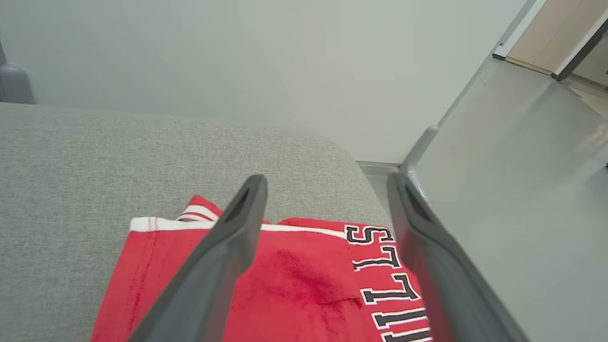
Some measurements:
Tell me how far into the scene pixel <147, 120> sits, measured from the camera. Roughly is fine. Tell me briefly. Roughly 348 mm from the viewpoint.
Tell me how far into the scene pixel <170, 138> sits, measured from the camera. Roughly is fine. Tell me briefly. Roughly 332 mm from the viewpoint.
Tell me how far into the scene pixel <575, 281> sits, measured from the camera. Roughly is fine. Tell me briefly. Roughly 1045 mm from the viewpoint.
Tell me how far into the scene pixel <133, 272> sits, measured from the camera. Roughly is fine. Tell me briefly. Roughly 181 mm from the viewpoint.
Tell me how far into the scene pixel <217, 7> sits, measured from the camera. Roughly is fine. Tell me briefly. Roughly 511 mm from the viewpoint.
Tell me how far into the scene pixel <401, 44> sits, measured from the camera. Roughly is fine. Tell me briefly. Roughly 645 mm from the viewpoint.
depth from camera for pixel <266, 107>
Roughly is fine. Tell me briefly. Approximately 688 mm.
